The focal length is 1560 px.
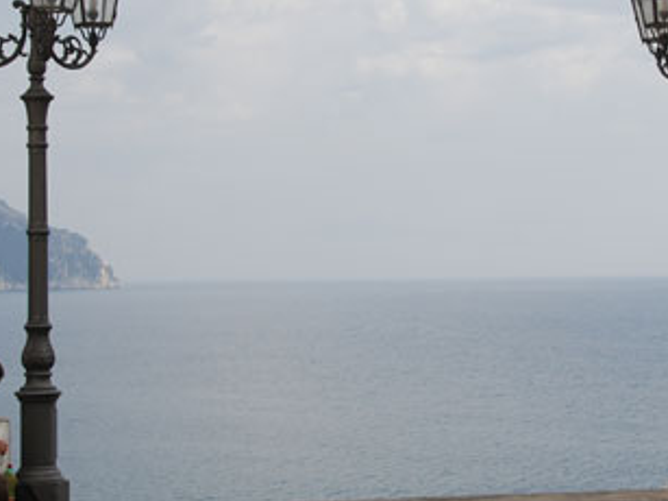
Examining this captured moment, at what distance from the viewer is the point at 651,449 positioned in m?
69.0

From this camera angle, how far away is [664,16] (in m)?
13.3

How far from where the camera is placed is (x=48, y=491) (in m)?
12.4

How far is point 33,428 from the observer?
41.0 ft
